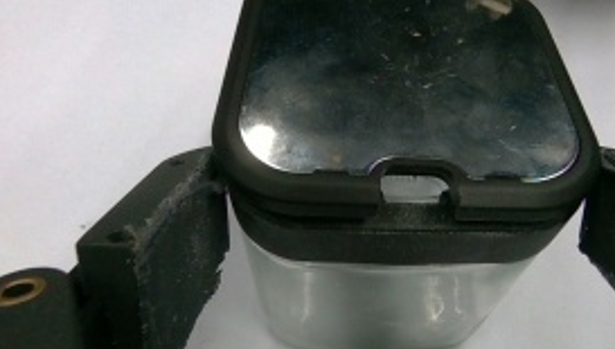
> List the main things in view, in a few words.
Clear lidded container, black gripper fingers
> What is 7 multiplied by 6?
Seven multiplied by six is 42.
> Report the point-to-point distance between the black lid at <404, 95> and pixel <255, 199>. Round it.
around 3cm
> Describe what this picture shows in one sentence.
A clear container with a shiny, dark-rimmed lid sits between two black gripper fingers on a pale surface.
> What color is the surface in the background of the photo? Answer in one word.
White
